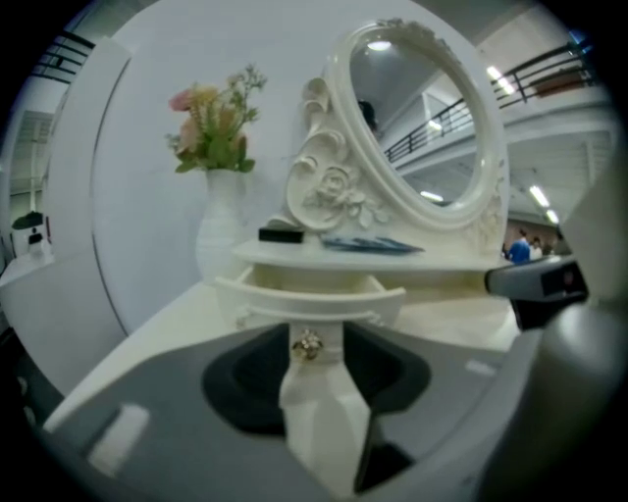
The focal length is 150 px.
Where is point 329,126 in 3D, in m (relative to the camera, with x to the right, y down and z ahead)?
(0.026, -0.226, 0.221)

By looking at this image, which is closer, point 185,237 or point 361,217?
point 361,217

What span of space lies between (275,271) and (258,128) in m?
0.302

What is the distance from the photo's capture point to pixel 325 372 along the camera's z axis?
10.8 cm

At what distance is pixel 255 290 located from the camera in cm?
10.3

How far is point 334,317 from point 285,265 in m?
0.074

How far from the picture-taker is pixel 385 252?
0.187 meters

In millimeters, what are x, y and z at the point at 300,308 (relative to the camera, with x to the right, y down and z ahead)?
(-10, 41, 102)

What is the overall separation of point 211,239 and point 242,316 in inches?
6.59

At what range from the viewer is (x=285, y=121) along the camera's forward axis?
243mm

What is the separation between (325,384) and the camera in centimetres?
10.0

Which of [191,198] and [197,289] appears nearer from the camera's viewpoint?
[197,289]

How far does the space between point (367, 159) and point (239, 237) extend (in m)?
0.262

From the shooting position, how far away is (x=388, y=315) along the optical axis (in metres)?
0.114

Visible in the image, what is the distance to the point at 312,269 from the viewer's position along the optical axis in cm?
15.4

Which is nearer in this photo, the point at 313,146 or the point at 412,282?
the point at 313,146

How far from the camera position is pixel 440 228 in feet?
0.882

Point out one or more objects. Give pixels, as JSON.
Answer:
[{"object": "drawer", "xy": [294, 293]}]
